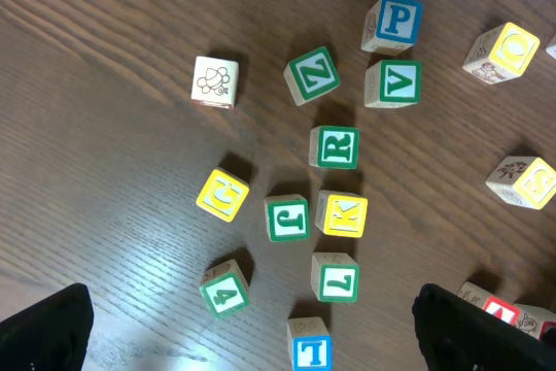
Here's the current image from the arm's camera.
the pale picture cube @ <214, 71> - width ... 3.1 centimeters.
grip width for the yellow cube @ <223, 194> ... 2.9 centimeters.
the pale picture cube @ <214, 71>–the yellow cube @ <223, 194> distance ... 8.7 centimeters.
